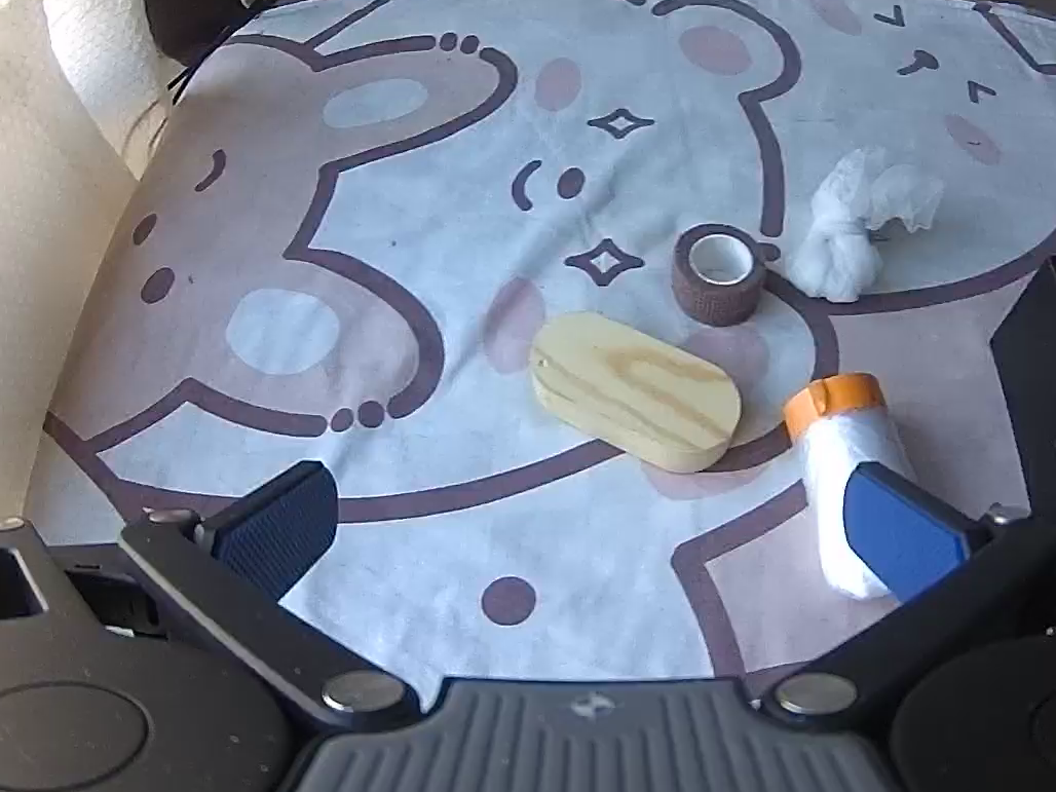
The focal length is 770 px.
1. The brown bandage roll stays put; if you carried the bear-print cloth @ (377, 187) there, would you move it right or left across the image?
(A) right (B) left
A
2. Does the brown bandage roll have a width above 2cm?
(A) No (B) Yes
B
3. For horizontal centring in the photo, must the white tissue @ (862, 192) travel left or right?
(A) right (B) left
B
